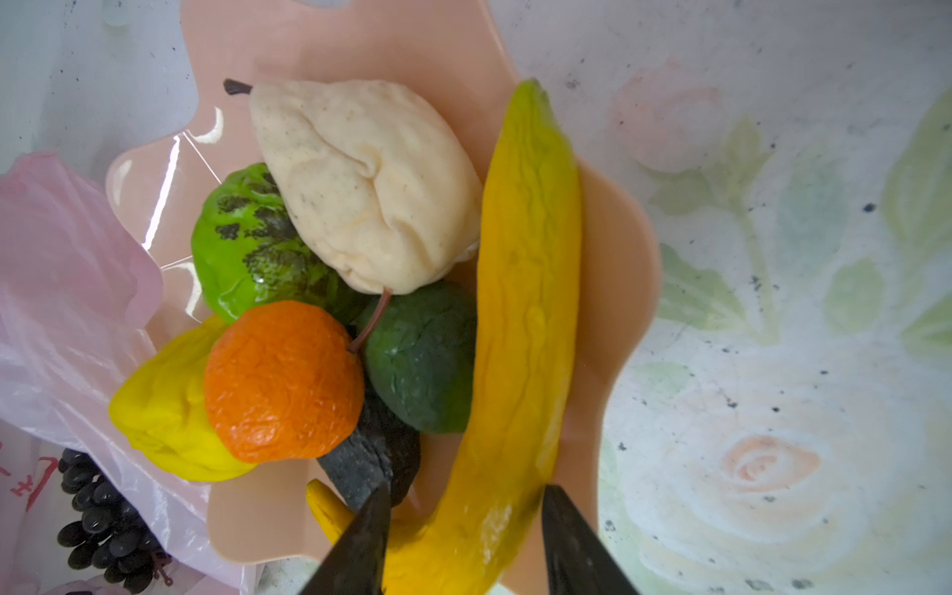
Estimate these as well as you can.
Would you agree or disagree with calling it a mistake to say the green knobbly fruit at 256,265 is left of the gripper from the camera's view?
Disagree.
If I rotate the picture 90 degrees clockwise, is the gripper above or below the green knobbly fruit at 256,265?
Below.
